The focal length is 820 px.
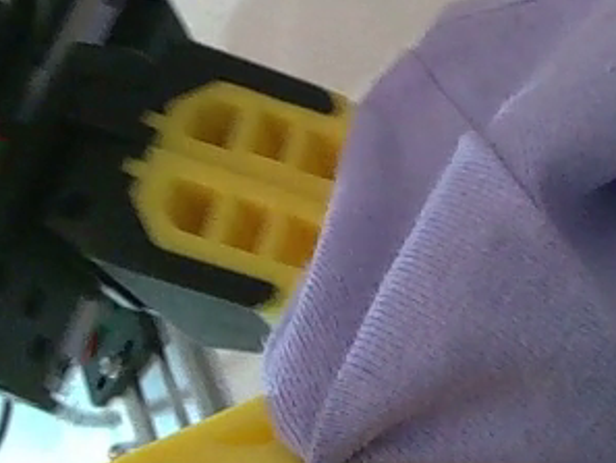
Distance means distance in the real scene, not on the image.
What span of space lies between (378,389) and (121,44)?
0.485ft

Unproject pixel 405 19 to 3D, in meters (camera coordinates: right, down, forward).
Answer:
(0.044, -0.096, 0.362)

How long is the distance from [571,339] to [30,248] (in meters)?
0.12

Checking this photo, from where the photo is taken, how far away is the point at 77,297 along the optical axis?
0.618 feet

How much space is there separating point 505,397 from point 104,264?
9.8 cm

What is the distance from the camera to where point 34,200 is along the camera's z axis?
16.4 centimetres

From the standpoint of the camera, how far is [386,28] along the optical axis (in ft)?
1.21

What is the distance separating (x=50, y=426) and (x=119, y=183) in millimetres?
439

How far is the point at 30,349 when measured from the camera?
17.6 centimetres

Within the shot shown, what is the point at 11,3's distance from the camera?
14.6 centimetres

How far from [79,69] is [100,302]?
0.196 ft

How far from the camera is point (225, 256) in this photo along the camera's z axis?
159 mm

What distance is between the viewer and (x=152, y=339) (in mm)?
479

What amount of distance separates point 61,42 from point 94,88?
20 millimetres

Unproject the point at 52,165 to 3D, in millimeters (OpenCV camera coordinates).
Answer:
(-52, -14, 166)

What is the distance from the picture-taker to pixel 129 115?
16.5 cm

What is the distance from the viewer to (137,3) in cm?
20.3

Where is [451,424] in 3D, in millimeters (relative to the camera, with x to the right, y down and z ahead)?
(13, 18, 79)
